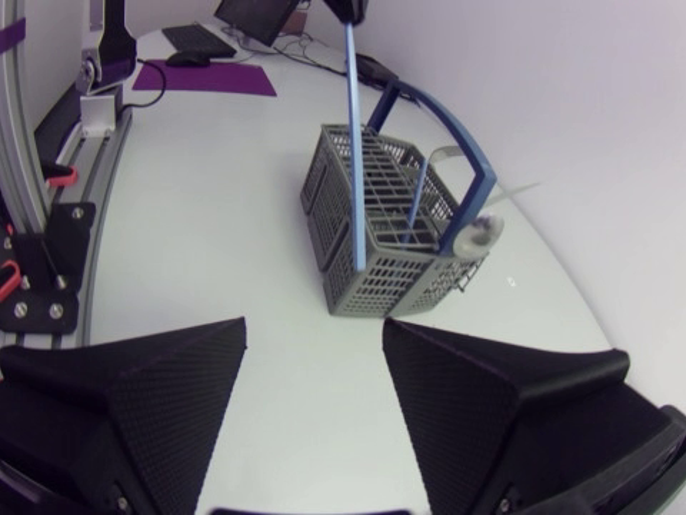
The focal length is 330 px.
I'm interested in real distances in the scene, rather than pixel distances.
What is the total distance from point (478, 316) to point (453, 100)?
781mm

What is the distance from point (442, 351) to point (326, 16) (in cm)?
214.8

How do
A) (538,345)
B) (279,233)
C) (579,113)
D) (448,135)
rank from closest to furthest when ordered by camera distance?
(279,233)
(538,345)
(579,113)
(448,135)

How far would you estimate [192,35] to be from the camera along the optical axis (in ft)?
2.811

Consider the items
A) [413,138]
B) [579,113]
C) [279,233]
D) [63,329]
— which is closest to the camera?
[63,329]

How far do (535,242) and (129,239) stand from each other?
787 mm

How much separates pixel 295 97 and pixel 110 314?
66.3 centimetres

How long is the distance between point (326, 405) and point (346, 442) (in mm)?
41

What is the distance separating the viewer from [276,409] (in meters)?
0.264

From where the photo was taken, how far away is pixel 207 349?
0.083m

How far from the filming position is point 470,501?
55 millimetres

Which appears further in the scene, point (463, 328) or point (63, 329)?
point (463, 328)

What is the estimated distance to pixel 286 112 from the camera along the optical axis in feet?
2.153

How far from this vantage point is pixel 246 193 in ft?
1.425

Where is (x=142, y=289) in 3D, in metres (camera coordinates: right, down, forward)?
(-0.204, 0.035, 0.286)

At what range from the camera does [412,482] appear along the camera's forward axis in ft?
0.830

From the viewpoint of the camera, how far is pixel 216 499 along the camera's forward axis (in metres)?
0.190

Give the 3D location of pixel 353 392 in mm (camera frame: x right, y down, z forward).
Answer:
(12, 133, 301)

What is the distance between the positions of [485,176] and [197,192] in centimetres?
35.4

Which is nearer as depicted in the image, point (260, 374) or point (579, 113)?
point (260, 374)

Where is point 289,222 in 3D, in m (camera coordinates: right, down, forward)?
(-0.071, -0.047, 0.427)

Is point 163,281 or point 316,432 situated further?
point 163,281

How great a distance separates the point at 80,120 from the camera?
35.7cm
